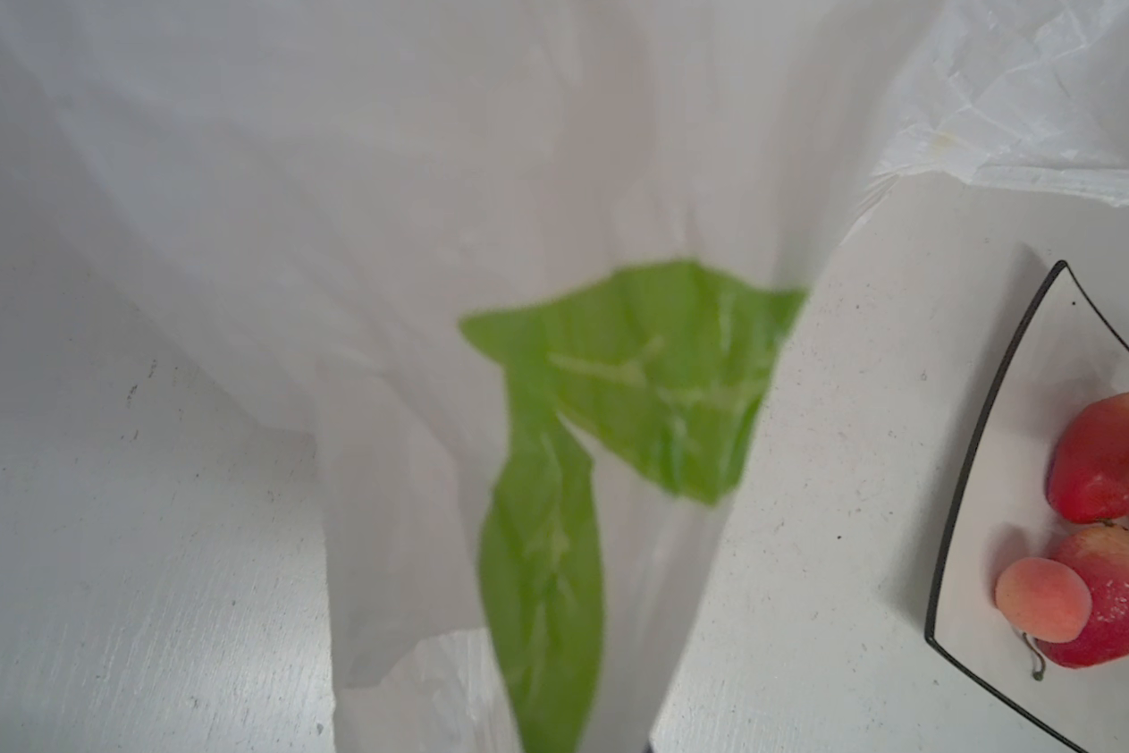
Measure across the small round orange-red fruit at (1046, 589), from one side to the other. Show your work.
Real span ≈ 3.8 cm
Edge pixels: (1027, 636), (1057, 564)
Span in the image = √((1057 - 1027)² + (636 - 564)²) = 78 px
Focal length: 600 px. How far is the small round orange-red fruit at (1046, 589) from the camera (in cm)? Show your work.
Distance from the camera = focal length · real span / span in the image = 600 · 3.8 / 78 = 29.2 cm
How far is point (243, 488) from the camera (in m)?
0.211
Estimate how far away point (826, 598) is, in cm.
29.9
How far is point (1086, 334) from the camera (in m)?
0.376
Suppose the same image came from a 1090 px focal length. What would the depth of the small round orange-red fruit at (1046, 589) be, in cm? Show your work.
Distance from the camera = focal length · real span / span in the image = 1090 · 3.8 / 78 = 53.1 cm
